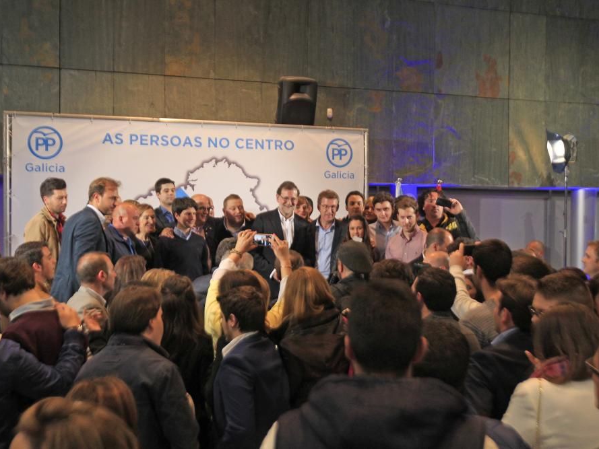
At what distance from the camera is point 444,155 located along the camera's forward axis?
356 inches

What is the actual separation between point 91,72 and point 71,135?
1.25m

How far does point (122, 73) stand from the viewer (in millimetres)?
7898

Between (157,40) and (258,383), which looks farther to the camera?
(157,40)

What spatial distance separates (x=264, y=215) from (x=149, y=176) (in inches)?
63.3

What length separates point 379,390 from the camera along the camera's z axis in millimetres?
1259

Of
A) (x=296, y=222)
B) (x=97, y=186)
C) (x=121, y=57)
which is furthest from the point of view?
(x=121, y=57)

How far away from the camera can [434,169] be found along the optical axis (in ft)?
29.4

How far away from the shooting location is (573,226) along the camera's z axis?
31.3 ft

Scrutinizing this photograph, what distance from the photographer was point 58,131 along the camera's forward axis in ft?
22.3

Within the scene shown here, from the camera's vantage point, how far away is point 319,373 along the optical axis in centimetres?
256

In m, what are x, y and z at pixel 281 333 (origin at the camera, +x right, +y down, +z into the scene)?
(-0.08, 0.45, 2.85)

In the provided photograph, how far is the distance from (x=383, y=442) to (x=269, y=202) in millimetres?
6289

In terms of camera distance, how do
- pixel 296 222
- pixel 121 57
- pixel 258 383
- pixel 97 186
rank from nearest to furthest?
pixel 258 383
pixel 97 186
pixel 296 222
pixel 121 57

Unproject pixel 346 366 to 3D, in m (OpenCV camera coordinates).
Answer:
(0.17, 0.53, 2.56)

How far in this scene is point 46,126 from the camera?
267 inches

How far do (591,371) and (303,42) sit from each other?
23.9ft

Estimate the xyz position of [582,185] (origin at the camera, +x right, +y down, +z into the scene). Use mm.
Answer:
(3919, -541, 9627)

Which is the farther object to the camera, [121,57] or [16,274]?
[121,57]

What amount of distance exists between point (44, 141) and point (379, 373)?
6.08m

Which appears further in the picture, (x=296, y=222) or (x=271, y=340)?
(x=296, y=222)

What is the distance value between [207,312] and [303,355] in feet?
2.25

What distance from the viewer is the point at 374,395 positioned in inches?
49.2
